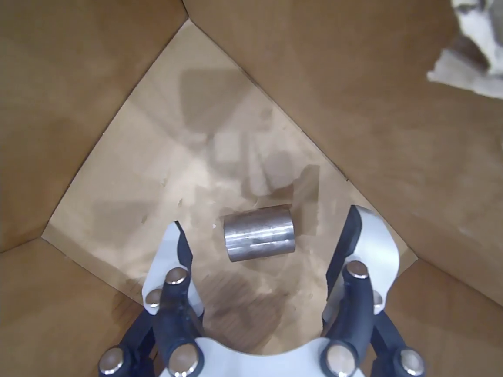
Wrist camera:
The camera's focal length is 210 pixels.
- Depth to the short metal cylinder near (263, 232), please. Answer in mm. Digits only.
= 158
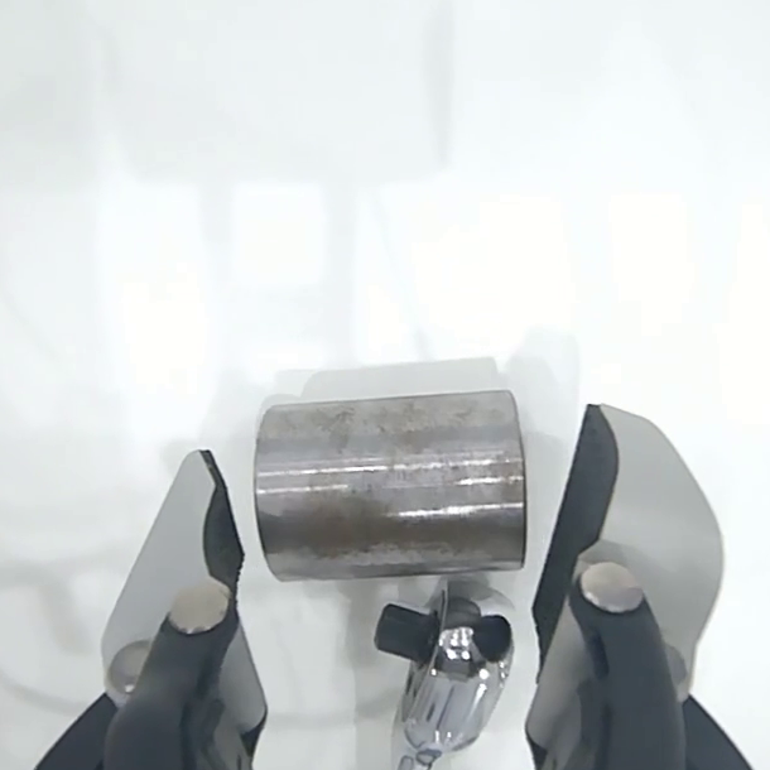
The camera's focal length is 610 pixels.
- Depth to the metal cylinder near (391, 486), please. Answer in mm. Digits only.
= 117
